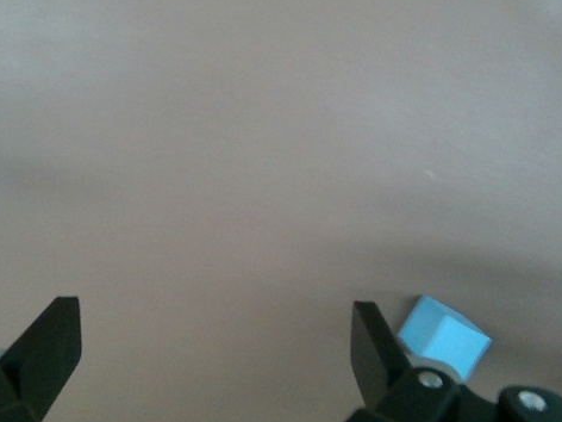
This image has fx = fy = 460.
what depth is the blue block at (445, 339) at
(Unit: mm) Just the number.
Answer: 512
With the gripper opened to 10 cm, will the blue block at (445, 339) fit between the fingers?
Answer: yes
